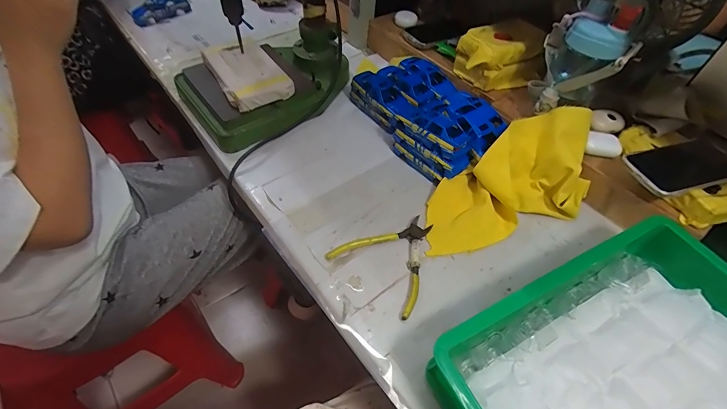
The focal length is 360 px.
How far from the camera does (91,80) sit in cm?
87.8

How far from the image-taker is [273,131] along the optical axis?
2.045ft

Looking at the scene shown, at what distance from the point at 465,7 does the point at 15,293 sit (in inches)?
35.90

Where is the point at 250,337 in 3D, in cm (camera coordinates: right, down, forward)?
(-36.3, 43.0, 116.3)

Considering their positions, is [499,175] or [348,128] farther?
[348,128]

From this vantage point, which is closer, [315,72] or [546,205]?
[546,205]

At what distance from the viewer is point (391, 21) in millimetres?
803

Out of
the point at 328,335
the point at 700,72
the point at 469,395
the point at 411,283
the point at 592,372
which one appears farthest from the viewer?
the point at 328,335

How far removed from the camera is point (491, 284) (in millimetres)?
480

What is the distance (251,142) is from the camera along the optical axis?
0.611m

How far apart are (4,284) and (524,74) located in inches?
33.43

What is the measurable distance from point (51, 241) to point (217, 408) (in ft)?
2.755

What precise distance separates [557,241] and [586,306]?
128 millimetres

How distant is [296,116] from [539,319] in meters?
0.489

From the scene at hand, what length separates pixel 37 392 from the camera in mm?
622

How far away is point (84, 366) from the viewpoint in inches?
25.76

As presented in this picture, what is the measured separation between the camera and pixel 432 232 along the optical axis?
0.522m

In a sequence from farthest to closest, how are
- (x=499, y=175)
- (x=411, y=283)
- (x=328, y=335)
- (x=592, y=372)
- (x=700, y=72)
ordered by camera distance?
1. (x=328, y=335)
2. (x=700, y=72)
3. (x=499, y=175)
4. (x=411, y=283)
5. (x=592, y=372)

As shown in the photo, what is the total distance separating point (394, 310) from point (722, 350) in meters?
0.350

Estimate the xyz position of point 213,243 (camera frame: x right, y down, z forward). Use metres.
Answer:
(-0.259, 0.068, 0.623)

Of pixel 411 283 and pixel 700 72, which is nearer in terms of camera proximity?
pixel 411 283

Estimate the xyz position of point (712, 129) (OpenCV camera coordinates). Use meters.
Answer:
(0.581, -0.124, 0.601)

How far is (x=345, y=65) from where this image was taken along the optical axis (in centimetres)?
71.9
